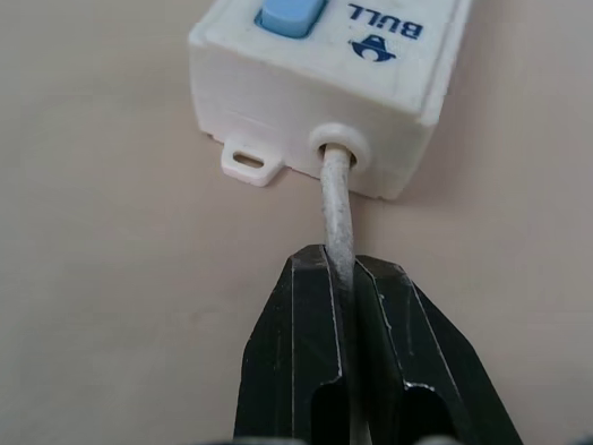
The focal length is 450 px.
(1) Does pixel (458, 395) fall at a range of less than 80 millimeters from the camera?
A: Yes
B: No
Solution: A
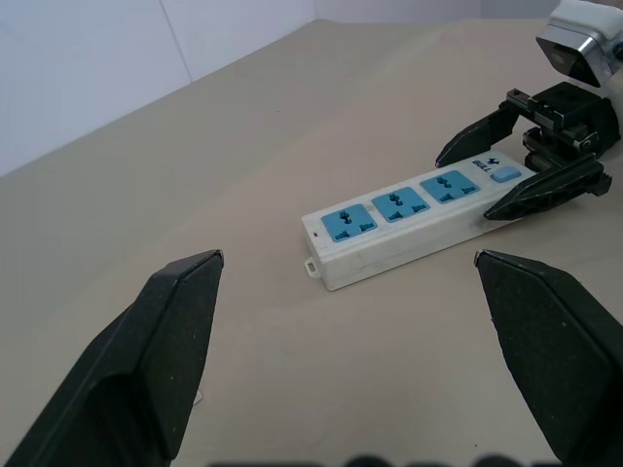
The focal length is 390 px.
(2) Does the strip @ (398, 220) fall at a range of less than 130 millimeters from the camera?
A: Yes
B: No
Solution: B
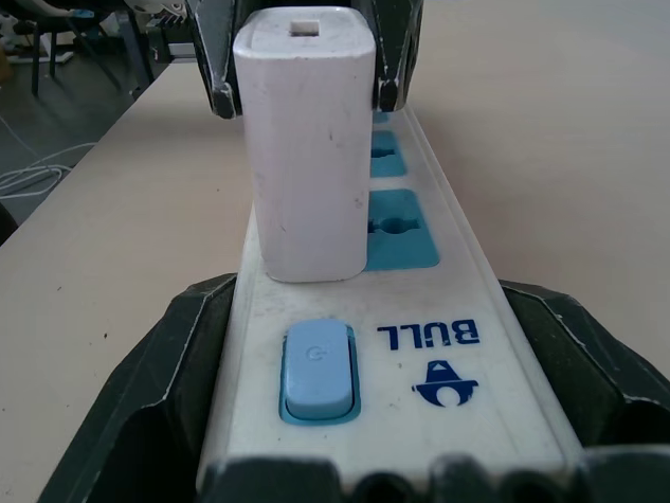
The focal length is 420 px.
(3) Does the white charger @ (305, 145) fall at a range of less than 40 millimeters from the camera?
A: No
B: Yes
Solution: A
